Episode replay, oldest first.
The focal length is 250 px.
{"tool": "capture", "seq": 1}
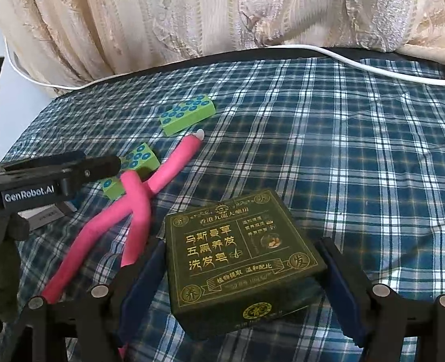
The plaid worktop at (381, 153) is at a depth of 17 centimetres.
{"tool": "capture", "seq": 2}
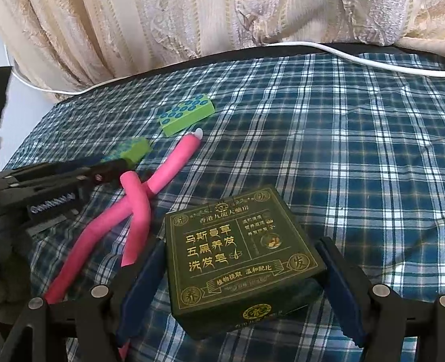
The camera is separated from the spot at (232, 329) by 10 centimetres.
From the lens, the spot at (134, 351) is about 12 centimetres away.
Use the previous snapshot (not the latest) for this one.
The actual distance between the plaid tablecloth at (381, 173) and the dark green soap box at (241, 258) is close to 13 centimetres.
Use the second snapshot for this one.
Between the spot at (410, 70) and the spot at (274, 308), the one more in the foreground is the spot at (274, 308).
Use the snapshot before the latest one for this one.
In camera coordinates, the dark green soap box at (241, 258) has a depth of 10 centimetres.
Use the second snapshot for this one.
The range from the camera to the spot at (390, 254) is 11 centimetres.
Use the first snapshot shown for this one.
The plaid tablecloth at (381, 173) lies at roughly 16 centimetres from the camera.
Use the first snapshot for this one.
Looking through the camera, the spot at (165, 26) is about 37 centimetres away.
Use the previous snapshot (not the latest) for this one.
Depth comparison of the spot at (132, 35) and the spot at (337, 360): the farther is the spot at (132, 35).
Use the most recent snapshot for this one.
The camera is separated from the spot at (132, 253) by 16 centimetres.
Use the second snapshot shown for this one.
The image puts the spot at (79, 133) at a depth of 37 centimetres.
